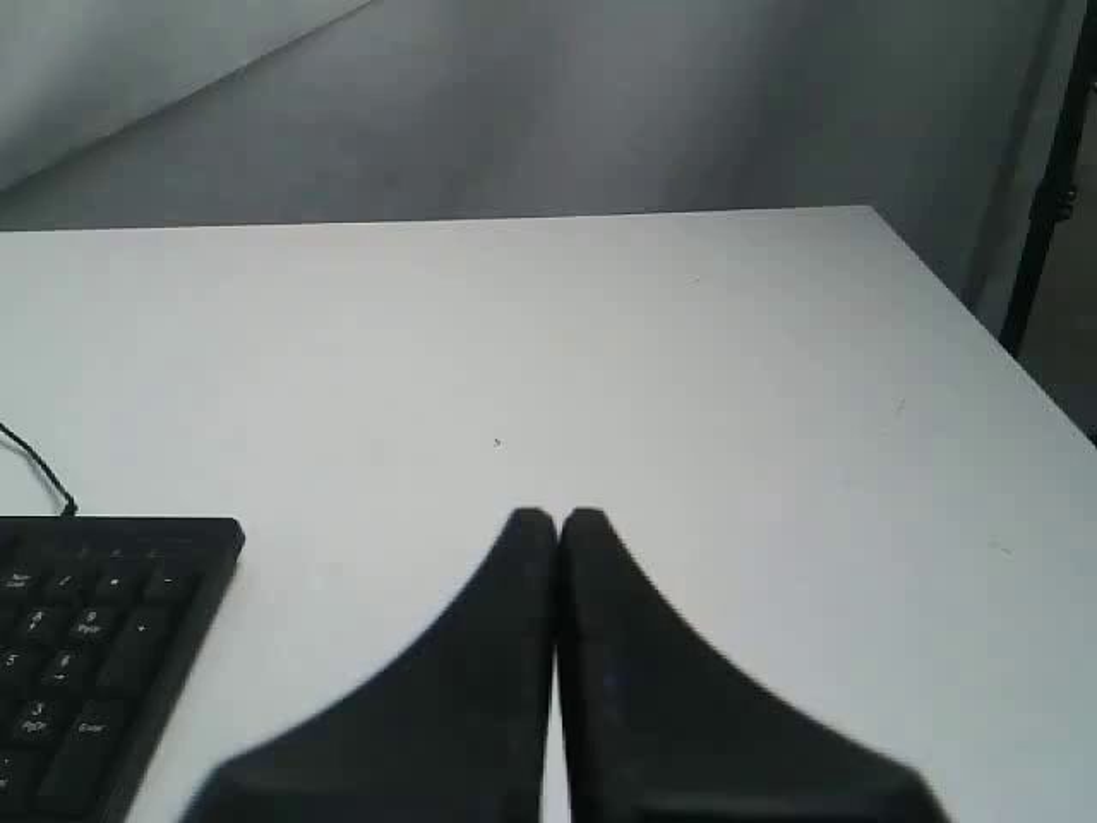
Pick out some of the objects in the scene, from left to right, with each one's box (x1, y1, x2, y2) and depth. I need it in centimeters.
black keyboard: [0, 518, 243, 823], 31.3 cm
black metal stand: [999, 0, 1097, 357], 84.1 cm

